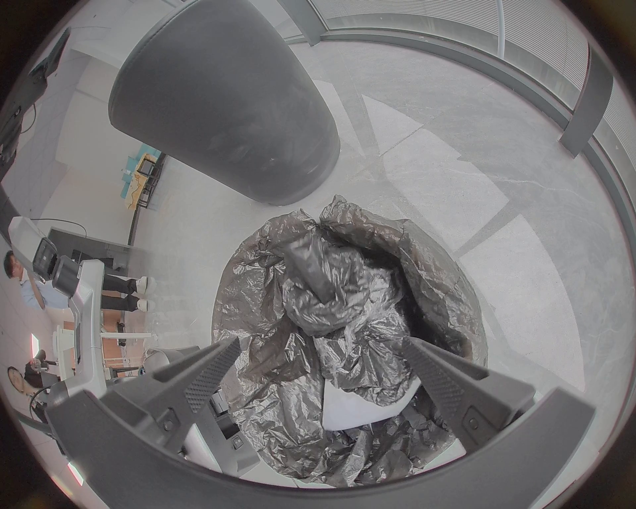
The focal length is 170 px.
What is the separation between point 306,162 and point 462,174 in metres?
0.324

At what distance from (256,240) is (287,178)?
0.250 meters

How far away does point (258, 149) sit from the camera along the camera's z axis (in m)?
0.256

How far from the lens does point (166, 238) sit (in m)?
1.069

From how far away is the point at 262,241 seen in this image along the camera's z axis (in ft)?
0.444

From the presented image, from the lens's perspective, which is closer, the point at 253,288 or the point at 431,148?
the point at 253,288

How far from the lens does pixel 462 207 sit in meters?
0.256

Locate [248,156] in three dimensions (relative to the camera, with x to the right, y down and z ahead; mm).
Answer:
(-121, -169, 262)

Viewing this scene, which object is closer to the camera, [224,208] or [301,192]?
[301,192]

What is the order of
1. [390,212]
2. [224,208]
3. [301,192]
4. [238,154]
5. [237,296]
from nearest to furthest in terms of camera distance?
[237,296]
[238,154]
[390,212]
[301,192]
[224,208]

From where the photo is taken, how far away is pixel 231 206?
611 millimetres

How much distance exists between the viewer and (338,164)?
0.410 m

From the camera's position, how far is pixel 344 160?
0.403 meters

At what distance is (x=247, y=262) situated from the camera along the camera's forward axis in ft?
0.492

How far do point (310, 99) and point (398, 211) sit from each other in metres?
0.277

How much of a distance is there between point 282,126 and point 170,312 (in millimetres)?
1167

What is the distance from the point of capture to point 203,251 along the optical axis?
2.218 feet

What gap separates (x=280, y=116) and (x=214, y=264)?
0.570m

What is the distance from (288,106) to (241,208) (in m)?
0.421

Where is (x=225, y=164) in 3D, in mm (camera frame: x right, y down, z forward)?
(-166, -161, 266)

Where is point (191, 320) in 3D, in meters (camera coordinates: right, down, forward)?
(-0.581, 0.309, 0.648)

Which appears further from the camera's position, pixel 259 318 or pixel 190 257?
pixel 190 257

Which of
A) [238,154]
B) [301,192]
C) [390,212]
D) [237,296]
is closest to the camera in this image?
[237,296]
